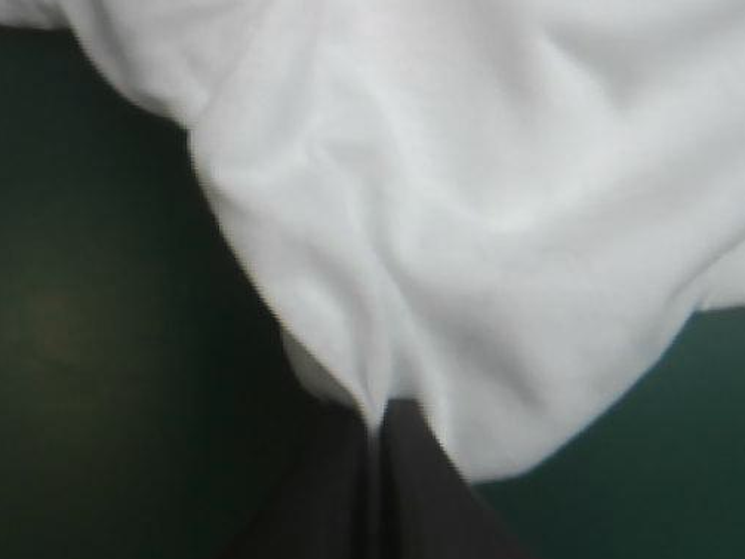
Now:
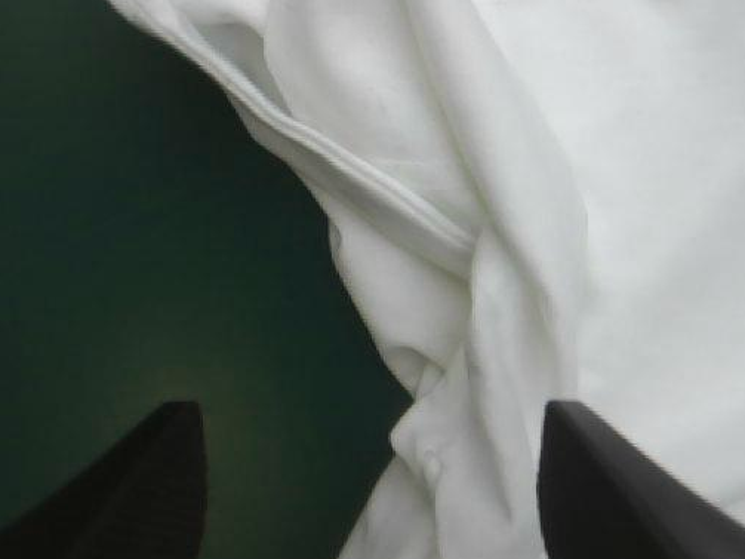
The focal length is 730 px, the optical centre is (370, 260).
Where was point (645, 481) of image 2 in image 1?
on the gripper
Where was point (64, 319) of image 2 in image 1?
out of view
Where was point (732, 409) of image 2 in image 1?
out of view
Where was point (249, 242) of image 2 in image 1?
out of view
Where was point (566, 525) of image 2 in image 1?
on the gripper
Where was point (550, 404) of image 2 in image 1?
on the gripper
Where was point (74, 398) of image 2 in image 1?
out of view
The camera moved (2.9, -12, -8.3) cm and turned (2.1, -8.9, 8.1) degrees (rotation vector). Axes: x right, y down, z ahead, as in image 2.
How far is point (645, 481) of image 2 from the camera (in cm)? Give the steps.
Match in image 1: it moves with the camera, so can't triangulate
Depth ≈ 9.0 cm
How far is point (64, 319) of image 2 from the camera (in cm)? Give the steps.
Match in image 1: out of view, so can't triangulate
Depth ≈ 23.4 cm
